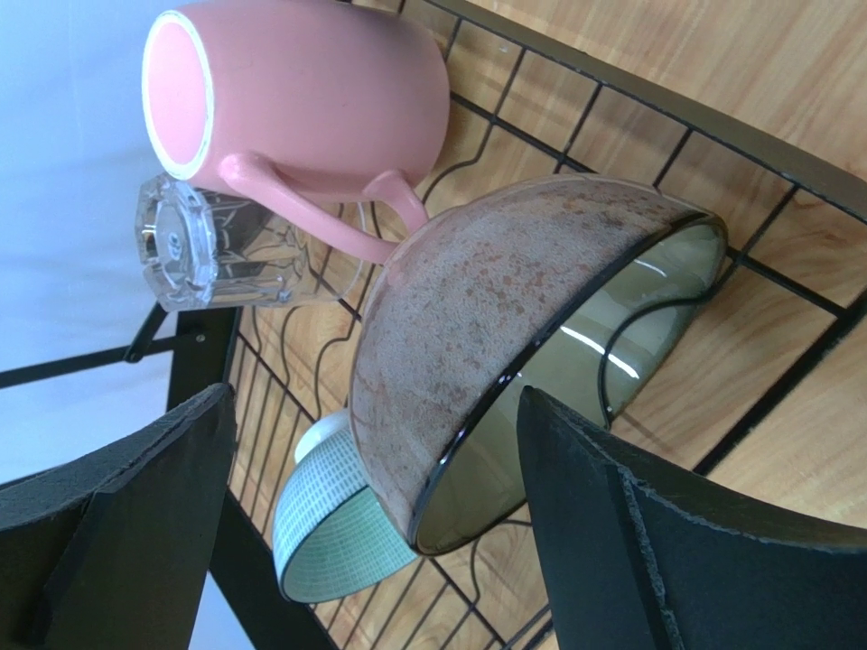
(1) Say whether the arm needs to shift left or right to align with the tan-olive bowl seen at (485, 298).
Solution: Right
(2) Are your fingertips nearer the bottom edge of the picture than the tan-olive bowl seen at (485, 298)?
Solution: Yes
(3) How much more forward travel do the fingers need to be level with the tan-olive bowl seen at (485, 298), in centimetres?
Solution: About 0.8 cm
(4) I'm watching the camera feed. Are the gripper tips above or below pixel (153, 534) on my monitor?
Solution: Above
